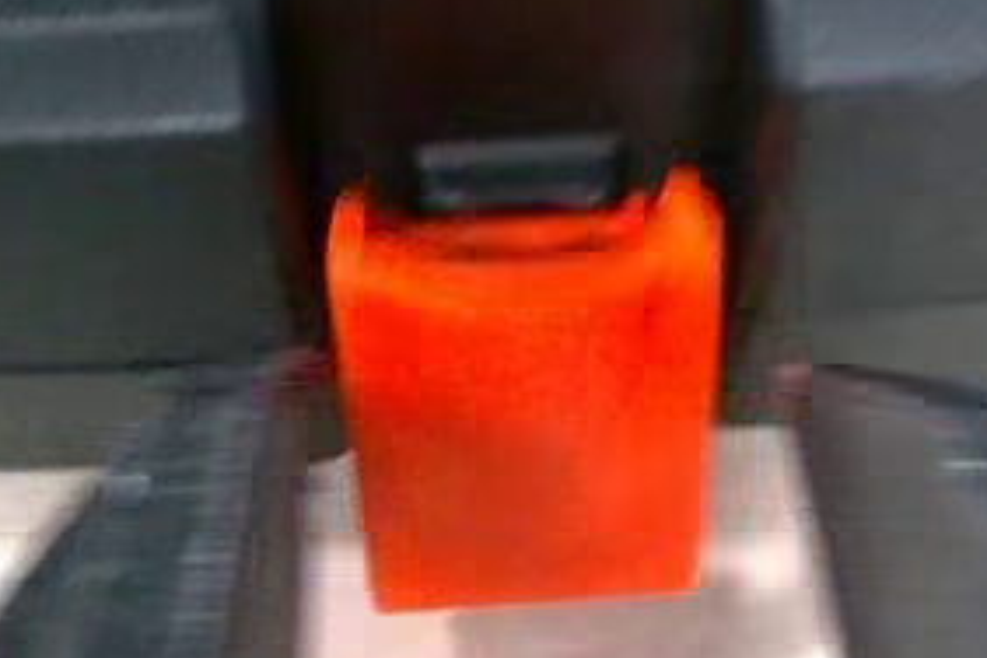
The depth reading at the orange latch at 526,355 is four inches.
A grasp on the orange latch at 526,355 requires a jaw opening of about one inch.
